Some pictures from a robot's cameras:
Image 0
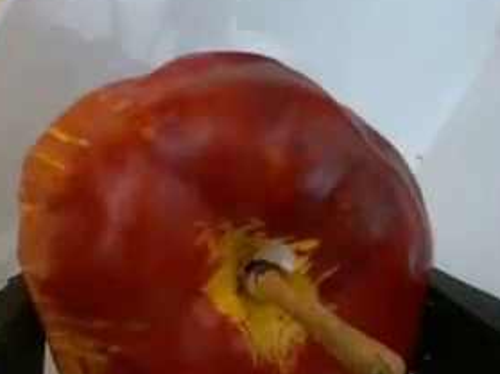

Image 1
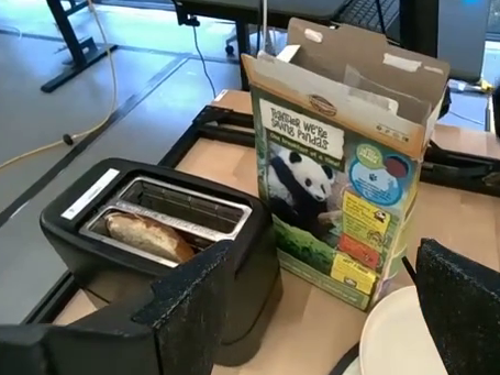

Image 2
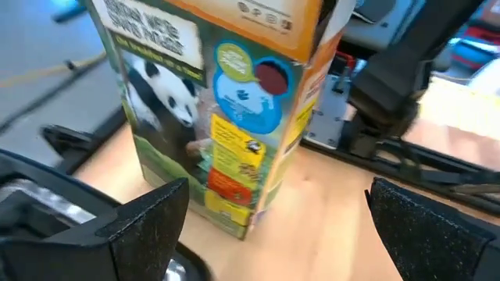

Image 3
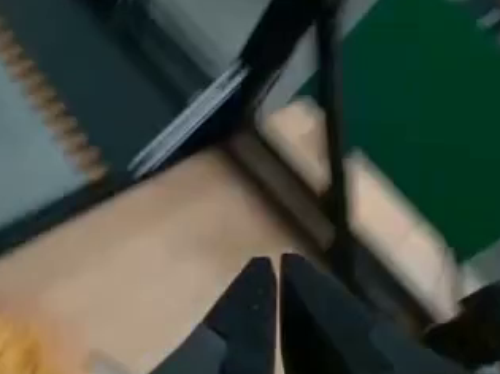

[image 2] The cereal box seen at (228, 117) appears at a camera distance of 6.3 inches.
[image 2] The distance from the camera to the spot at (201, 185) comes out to 10.1 inches.
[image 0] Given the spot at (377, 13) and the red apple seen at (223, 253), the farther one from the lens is the spot at (377, 13).
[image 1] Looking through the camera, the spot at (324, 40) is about 10.8 inches away.
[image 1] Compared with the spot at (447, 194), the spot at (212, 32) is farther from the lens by 103.7 inches.
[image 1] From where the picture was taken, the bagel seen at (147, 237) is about 13.0 inches away.
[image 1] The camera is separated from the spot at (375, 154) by 9.9 inches.
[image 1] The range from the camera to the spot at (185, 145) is 26.1 inches.
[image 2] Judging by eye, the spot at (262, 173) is 7.2 inches from the camera.
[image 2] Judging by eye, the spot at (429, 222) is 2.8 inches from the camera.
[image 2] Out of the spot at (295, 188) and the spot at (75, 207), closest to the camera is the spot at (75, 207).
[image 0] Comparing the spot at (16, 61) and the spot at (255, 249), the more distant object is the spot at (16, 61).
